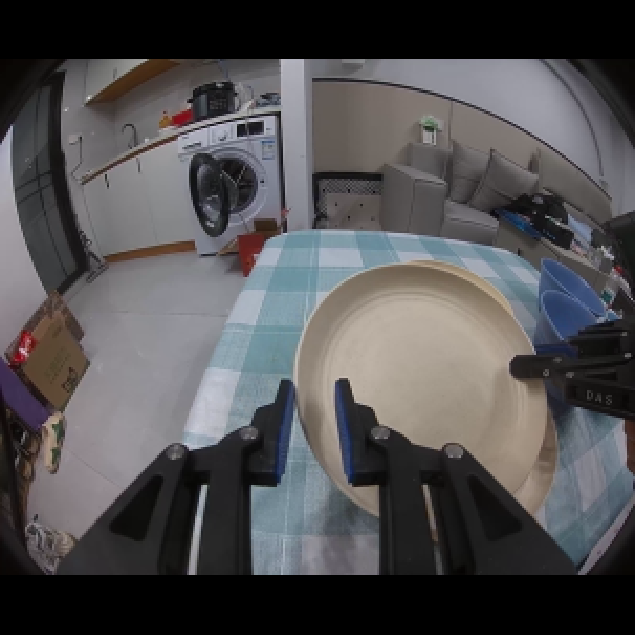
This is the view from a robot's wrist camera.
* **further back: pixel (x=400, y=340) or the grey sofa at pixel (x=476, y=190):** The grey sofa at pixel (x=476, y=190)
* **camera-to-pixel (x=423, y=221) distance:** 106.4 cm
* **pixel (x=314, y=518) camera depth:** 13.8 cm
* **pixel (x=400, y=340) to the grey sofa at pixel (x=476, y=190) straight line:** 169.4 cm
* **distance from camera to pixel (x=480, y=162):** 109.4 cm
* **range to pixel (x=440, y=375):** 16.1 cm
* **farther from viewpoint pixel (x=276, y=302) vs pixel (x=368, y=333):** Pixel (x=276, y=302)
